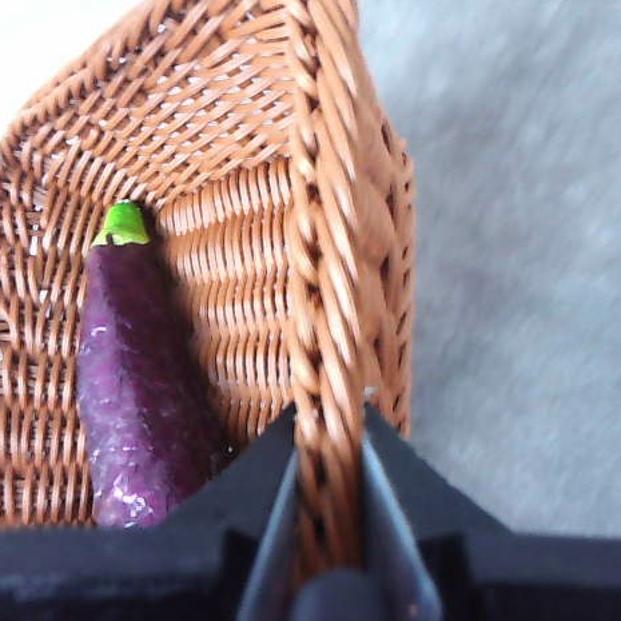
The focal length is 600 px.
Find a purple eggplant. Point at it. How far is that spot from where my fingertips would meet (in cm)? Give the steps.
Where the fingertips would meet: pixel (335, 414), depth ≈ 13.4 cm
Purple eggplant: pixel (139, 382), depth ≈ 20.9 cm
Ahead = object depth - fingertip depth = 20.9 - 13.4 = 7.5 cm
Right of the fingertips ≈ -6.8 cm
Down from the fingertips ≈ 0.3 cm
Distance = √(ahead² + right² + down²) = √(7.5² + (-6.8)² + 0.3²) = 10.1 cm
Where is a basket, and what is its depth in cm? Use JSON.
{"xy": [233, 128], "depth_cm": 23.0}
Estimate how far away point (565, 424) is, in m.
0.249
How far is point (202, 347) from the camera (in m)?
0.235
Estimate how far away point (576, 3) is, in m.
0.303
